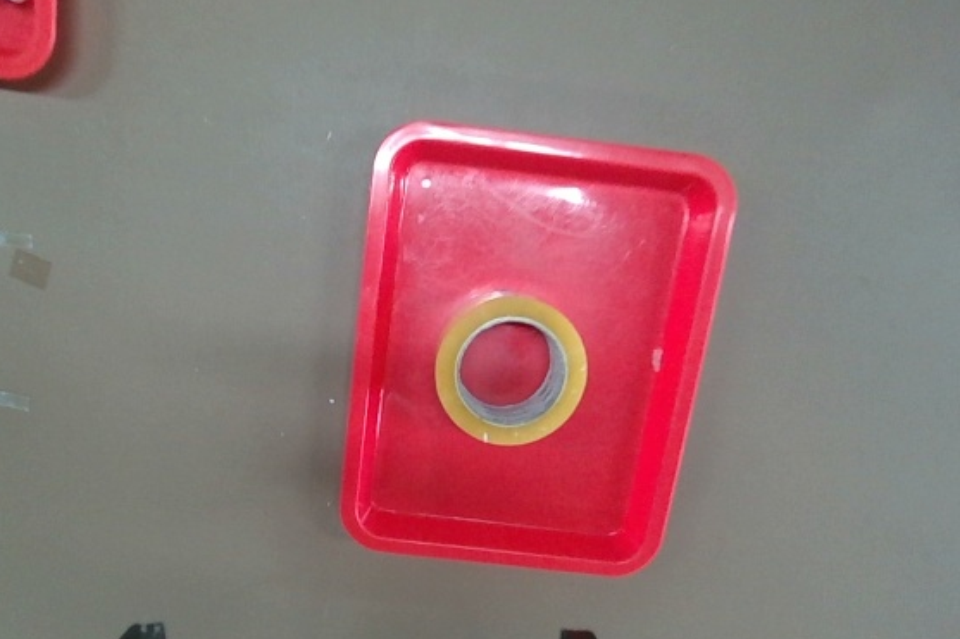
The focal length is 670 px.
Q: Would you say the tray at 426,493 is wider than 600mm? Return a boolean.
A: false
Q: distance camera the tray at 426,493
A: approximately 0.563m
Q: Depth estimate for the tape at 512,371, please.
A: approximately 0.537m
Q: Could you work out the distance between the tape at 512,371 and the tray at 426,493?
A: approximately 0.125m
